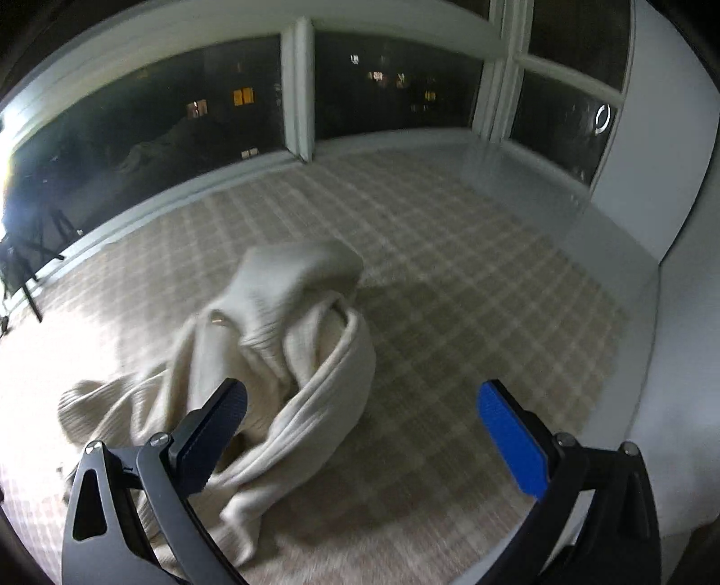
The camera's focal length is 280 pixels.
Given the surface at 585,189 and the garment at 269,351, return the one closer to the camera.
the garment at 269,351
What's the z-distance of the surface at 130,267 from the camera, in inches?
about 12.5 inches
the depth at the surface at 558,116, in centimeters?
about 55.8 centimeters
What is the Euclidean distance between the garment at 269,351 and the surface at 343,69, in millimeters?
about 637 millimeters
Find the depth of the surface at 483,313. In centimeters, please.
about 29.3 centimeters
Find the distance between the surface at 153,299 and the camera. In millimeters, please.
about 280 millimeters
